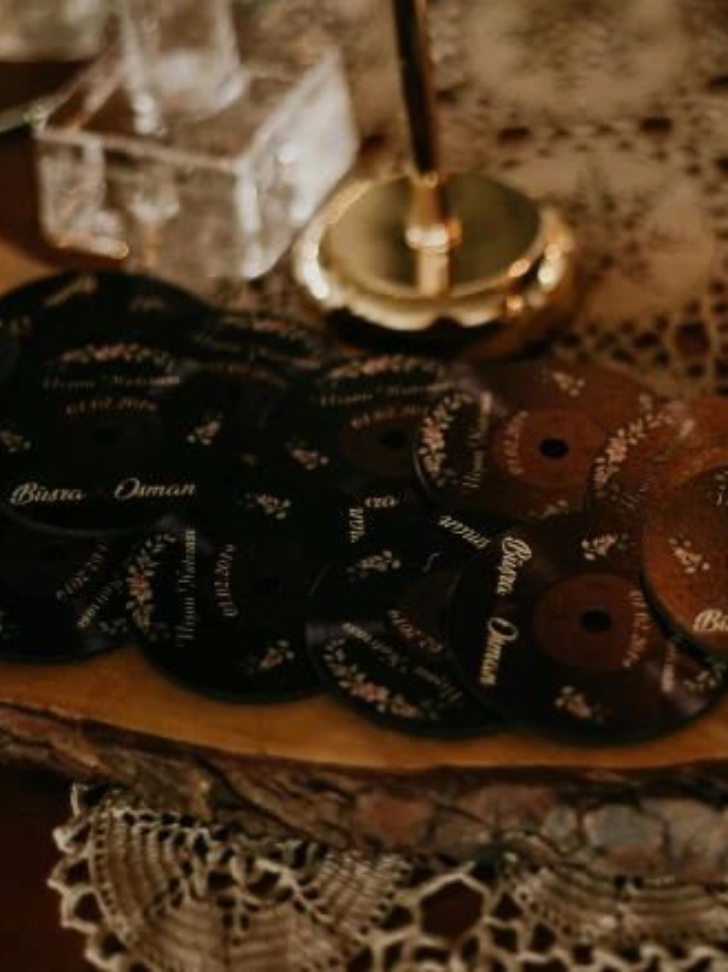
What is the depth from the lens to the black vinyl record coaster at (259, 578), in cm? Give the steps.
Edge pixels: (138, 543), (352, 543)
Real size across the line of sight: about 7.4 cm
Size in pixels = 352 - 138 = 214 px
Focal length: about 1630 px
Depth = focal length * real size / size in pixels = 1630 * 7.4 / 214 = 56.4 cm
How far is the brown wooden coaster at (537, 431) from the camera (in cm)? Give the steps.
Edge pixels: (430, 405), (657, 405)
Real size across the line of sight: about 8.4 cm
Size in pixels = 657 - 430 = 227 px
Depth = focal length * real size / size in pixels = 1630 * 8.4 / 227 = 60.3 cm
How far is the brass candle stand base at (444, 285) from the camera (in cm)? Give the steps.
Edge pixels: (292, 246), (573, 285)
Real size across the line of sight: about 12.5 cm
Size in pixels = sqrt((573 - 292)^2 + (285 - 246)^2) = 284 px
Depth = focal length * real size / size in pixels = 1630 * 12.5 / 284 = 71.7 cm
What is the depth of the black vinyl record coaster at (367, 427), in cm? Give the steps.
Edge pixels: (258, 462), (450, 370)
Real size across the line of sight: about 8.1 cm
Size in pixels = sqrt((450 - 258)^2 + (462 - 370)^2) = 213 px
Depth = focal length * real size / size in pixels = 1630 * 8.1 / 213 = 62.0 cm
